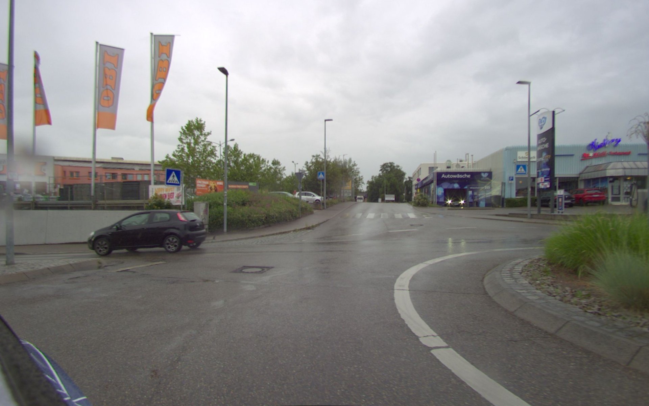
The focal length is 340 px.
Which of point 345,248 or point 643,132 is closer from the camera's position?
point 643,132

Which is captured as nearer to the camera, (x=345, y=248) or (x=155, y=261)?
(x=155, y=261)

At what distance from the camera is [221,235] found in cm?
1116

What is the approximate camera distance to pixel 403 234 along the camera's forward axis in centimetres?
1538

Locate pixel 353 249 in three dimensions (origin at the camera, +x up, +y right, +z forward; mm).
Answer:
(-1522, 1091, 11009)

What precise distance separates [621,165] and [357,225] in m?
26.1

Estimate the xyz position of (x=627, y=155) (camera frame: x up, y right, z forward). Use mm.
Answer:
(4452, 30427, 33264)

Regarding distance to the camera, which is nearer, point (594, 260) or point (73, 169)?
point (594, 260)

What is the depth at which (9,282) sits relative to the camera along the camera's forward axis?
22.3 feet

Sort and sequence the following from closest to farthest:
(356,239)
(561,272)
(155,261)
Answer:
(561,272) → (155,261) → (356,239)

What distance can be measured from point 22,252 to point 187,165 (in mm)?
24068

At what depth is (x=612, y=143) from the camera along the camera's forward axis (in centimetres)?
3364

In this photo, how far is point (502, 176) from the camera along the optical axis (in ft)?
120

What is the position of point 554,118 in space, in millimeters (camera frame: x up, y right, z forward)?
(4992, 14499, 20789)

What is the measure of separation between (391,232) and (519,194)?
26.3m

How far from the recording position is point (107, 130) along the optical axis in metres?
17.8

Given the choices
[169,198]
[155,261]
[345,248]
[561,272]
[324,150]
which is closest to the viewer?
[561,272]

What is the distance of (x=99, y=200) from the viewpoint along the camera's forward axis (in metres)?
17.9

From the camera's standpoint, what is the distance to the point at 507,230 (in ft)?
50.9

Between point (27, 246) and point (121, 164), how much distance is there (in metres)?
63.2

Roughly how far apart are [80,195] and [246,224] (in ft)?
30.6

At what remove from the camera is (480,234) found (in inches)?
555

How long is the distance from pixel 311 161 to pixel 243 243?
2464 inches
